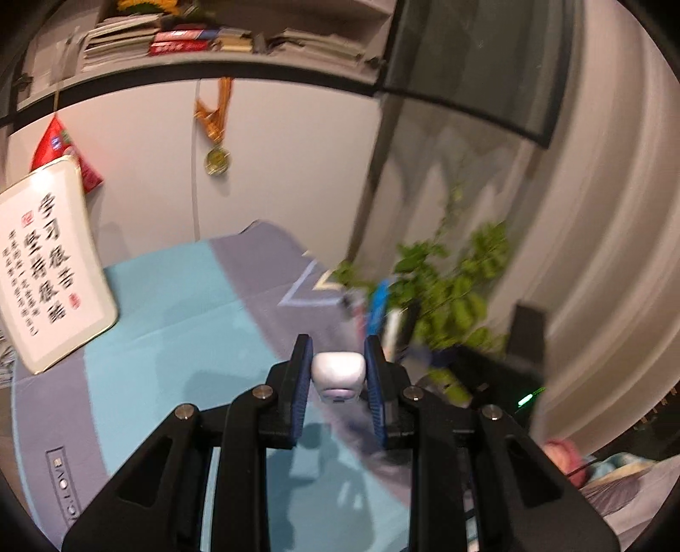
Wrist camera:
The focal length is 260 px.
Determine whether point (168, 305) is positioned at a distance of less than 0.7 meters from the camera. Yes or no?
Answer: Yes
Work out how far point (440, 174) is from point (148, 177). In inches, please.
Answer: Approx. 29.8 inches
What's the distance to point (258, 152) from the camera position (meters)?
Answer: Approx. 0.565 meters
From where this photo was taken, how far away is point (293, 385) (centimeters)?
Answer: Approx. 8.4 centimeters
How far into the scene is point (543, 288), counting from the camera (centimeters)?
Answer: Approx. 54.6 centimeters
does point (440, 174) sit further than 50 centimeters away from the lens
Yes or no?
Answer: Yes
